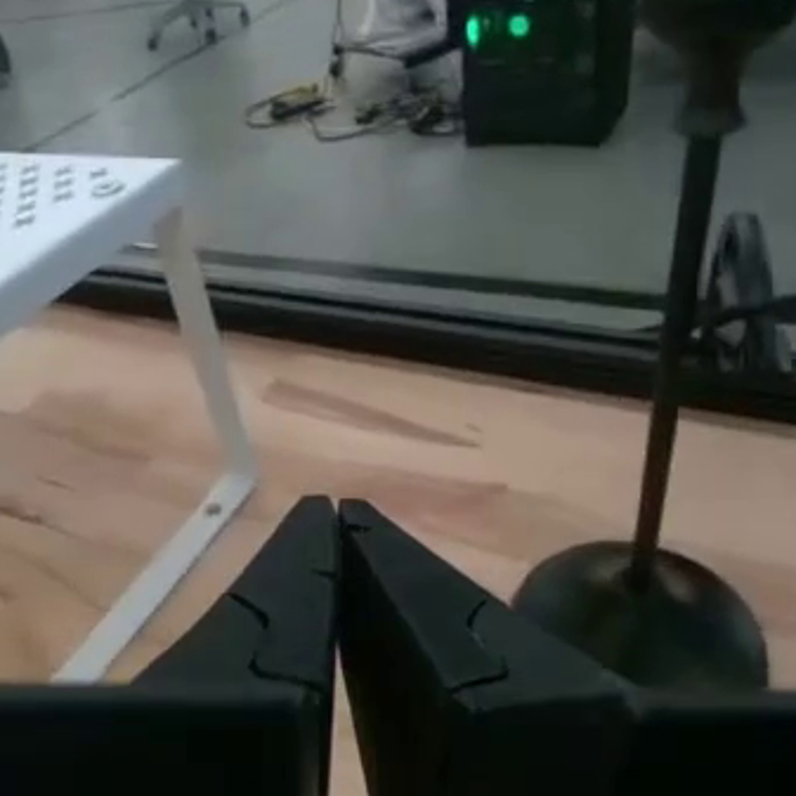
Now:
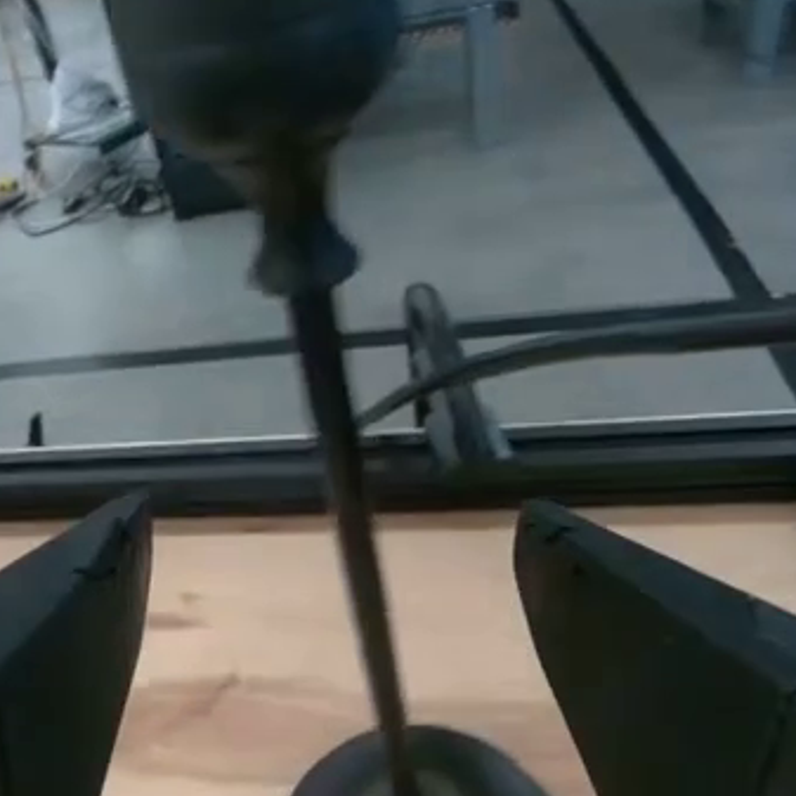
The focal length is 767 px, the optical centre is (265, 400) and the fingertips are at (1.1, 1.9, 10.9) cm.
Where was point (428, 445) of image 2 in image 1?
[713, 348]
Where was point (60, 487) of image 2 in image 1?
[386, 326]
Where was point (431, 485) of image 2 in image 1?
[699, 382]
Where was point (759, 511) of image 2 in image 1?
out of view
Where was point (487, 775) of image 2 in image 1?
[714, 586]
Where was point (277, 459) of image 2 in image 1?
[568, 337]
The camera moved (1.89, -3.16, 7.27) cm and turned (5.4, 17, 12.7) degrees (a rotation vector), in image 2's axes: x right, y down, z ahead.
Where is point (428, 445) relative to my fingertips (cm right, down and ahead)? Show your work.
In image 1: (713, 348)
Lens distortion: small
Corrected for the turn = (713, 348) rotated by (-5.4, -17, -12.7) degrees = (434, 360)
Shift in y = 360 - 445 = -85 px
Pixels from centre = 360 - 400 = -40 px
Depth = (focal length * move down - pixels from centre * move ahead) / shift = (767 * (-3.16) - (-40) * 7.27) / (-85) = (-2423.72 - (-290.8)) / (-85) = -2132.92 / (-85) = 25.1 cm
Right of the camera = (x - centre x) * depth / focal length = (428 - 265) * 25.1 / 767 = 5.3 cm
Down from the camera = (y - centre y) * depth / focal length = (445 - 400) * 25.1 / 767 = 1.5 cm
From the fingertips = (right, down, depth) - fingertips = (5.3, 1.5, 25.1) - (1.1, 1.9, 10.9) = (4.2, -0.4, 14.2) cm
Would the fingertips close on that exact spot? no
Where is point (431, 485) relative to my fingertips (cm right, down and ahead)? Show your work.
In image 1: (699, 382)
Lens distortion: small
Corrected for the turn = (699, 382) rotated by (-5.4, -17, -12.7) degrees = (431, 391)
Shift in y = 391 - 485 = -94 px
Pixels from centre = 391 - 400 = -9 px
Depth = (focal length * move down - pixels from centre * move ahead) / shift = (767 * (-3.16) - (-9) * 7.27) / (-94) = (-2423.72 - (-65.43)) / (-94) = -2358.29 / (-94) = 25.1 cm
Right of the camera = (x - centre x) * depth / focal length = (431 - 265) * 25.1 / 767 = 5.4 cm
Down from the camera = (y - centre y) * depth / focal length = (485 - 400) * 25.1 / 767 = 2.8 cm
From the fingertips = (right, down, depth) - fingertips = (5.4, 2.8, 25.1) - (1.1, 1.9, 10.9) = (4.3, 0.9, 14.2) cm
Would the fingertips close on that exact spot? no
